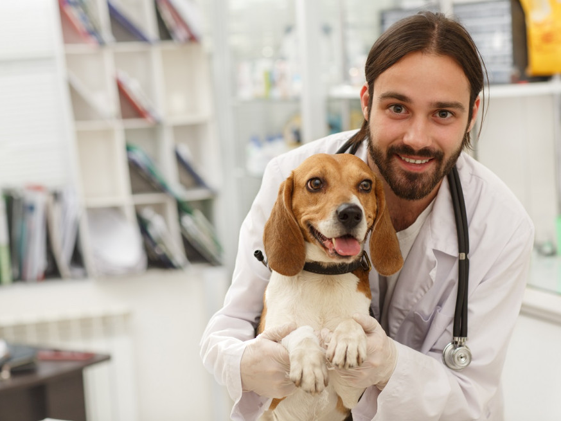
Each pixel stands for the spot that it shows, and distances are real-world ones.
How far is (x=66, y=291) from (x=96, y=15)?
1.49m

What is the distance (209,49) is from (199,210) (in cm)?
95

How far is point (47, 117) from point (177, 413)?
1.88 meters

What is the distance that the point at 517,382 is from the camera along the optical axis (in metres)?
2.40

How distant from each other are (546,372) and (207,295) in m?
1.98

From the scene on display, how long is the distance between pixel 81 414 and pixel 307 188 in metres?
1.64

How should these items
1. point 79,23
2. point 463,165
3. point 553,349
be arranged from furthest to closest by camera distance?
point 79,23 → point 553,349 → point 463,165

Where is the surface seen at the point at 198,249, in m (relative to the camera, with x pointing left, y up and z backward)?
(0.46, -0.22, -3.76)

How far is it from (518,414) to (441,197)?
1243 millimetres

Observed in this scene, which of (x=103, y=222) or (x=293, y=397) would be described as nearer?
(x=293, y=397)

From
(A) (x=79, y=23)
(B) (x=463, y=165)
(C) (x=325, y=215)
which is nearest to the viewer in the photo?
(C) (x=325, y=215)

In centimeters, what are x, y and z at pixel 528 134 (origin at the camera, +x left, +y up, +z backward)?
(-98, 30, -265)

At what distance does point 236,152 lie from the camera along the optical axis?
12.7ft

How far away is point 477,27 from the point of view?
2.54 meters

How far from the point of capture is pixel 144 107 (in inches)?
140

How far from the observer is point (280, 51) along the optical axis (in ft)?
11.2

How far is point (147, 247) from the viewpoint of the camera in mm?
3634

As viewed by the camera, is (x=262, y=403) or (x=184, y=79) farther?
(x=184, y=79)

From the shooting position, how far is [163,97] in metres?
3.61

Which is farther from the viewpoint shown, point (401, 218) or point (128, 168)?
point (128, 168)

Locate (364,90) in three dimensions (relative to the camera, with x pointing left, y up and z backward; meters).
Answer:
(-0.20, 0.29, -1.61)

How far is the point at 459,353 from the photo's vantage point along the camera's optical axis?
55.8 inches

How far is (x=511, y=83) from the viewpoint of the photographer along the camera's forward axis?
2545 mm
